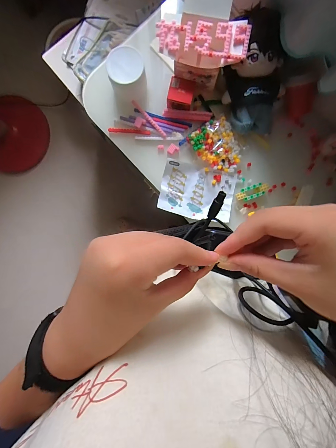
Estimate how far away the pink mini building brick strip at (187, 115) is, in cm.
52.3
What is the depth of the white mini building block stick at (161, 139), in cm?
52.6
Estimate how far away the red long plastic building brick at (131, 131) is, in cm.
52.4
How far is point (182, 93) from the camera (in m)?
0.49
